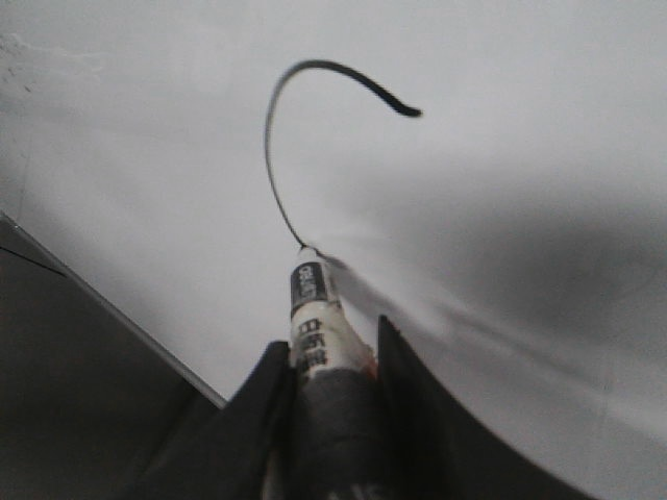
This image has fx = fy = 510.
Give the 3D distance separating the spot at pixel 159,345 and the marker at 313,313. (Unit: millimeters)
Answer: 356 millimeters
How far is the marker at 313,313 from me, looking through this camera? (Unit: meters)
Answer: 0.126 meters
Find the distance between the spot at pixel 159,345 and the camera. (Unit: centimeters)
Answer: 44.4 centimeters
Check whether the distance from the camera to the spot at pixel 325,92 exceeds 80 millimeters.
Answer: Yes
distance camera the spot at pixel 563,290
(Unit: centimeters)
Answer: 13.0 centimeters
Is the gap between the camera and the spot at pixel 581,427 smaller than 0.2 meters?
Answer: Yes
